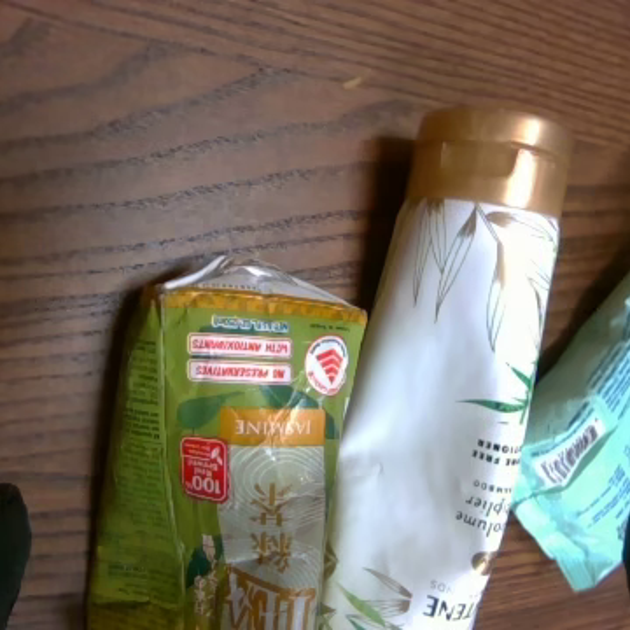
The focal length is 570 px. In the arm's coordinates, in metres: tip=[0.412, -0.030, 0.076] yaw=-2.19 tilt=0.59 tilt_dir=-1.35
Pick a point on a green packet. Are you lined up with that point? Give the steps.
Green packet: pixel (247, 338)
Spot straight below the gripper: (244, 458)
Error right in the image ≈ 0.000 m
Error up in the image ≈ 0.027 m
Image right, in the arm's axes = (cos(yaw), sin(yaw)) = (cos(-2.19), sin(-2.19)) = (-0.580, -0.814)
Image up, in the arm's axes = (-sin(yaw), cos(yaw)) = (0.814, -0.580)
Move = error right × image right + error up × image up = 0.000 × (-0.580, -0.814) + 0.027 × (0.814, -0.580) = (0.022, -0.016) m
Goal = tip + move = (0.412, -0.030) + (0.022, -0.016) = (0.434, -0.046) m
Length of the move = √(0.022² + (-0.016)²) = 0.027 m
Lined up (within 0.02 m)? 0.027 ≥ 0.02, so no
